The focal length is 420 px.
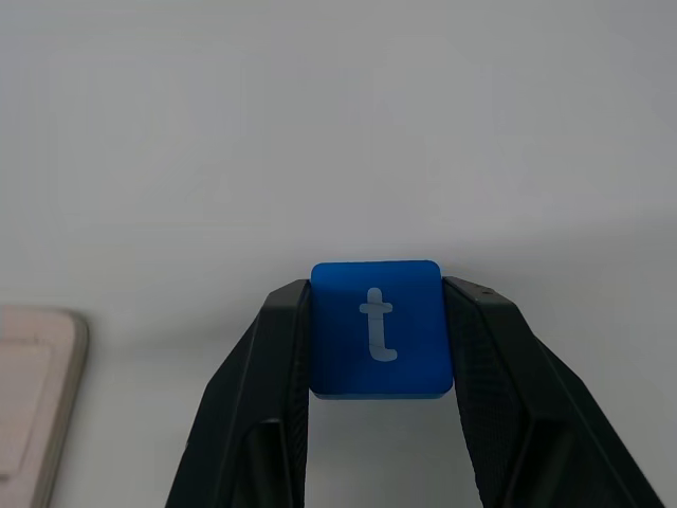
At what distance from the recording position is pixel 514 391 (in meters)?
0.061

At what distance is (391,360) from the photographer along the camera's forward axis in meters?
0.089

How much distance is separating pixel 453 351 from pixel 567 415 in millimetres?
30

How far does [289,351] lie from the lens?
0.067 m

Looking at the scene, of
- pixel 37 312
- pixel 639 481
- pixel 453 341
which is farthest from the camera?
pixel 37 312

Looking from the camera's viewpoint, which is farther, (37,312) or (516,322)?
(37,312)

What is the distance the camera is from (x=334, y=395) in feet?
0.291

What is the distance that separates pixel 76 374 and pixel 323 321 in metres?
0.081

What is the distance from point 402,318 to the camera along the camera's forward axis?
0.303 feet

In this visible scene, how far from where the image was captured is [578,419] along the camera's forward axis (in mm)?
60

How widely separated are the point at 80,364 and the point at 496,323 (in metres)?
0.117

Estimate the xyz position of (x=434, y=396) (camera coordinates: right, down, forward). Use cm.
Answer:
(2.2, 3.1, 9.0)

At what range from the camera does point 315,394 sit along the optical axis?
3.51 inches

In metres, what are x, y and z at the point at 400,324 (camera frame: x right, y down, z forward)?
(0.015, 0.016, 0.092)

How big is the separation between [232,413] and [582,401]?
2.04 inches

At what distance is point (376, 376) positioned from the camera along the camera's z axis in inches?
3.48

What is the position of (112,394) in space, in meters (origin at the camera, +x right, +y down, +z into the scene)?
(-0.064, 0.041, 0.121)

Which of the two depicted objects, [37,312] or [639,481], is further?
[37,312]

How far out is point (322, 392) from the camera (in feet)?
0.290

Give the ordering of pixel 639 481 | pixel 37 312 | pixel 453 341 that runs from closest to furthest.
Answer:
pixel 639 481, pixel 453 341, pixel 37 312

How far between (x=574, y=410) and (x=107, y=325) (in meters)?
0.125

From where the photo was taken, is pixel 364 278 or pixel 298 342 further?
pixel 364 278
